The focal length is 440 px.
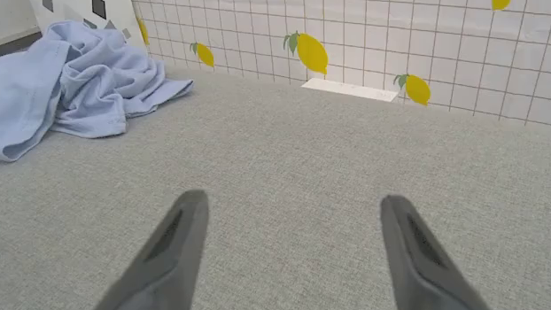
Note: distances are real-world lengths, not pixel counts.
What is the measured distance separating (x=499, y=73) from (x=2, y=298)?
2.794 feet

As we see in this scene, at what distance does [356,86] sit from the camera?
0.995 m

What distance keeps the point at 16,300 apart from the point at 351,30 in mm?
839

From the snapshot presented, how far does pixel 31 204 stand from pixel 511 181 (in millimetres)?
353

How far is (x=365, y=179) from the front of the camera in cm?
31.7

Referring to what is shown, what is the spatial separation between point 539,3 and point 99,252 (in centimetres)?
79.2

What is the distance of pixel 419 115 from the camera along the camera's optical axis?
1.356 feet

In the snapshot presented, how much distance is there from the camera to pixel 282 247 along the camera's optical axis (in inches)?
10.42

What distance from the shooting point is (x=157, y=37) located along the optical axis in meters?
1.277

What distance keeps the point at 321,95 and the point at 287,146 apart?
0.123 meters

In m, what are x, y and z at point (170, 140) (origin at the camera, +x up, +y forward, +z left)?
(0.013, 0.390, 0.093)

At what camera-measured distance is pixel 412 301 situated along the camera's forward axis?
3.32 inches

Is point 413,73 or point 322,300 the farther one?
point 413,73

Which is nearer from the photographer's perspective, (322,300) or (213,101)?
(322,300)

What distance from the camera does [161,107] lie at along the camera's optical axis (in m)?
0.454

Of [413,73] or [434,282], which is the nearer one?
[434,282]

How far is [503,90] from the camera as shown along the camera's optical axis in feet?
2.749

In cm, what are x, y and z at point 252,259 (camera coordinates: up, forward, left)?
(-6.2, 25.8, 1.3)

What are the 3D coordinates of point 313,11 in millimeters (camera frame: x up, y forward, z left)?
(316, 972, -85)

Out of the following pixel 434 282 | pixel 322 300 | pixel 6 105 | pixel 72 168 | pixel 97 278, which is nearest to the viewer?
pixel 434 282

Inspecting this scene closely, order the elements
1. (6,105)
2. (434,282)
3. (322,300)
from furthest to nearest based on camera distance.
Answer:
(6,105) → (322,300) → (434,282)

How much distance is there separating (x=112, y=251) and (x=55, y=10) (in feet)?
4.775

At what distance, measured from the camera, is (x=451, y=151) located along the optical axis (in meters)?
0.346
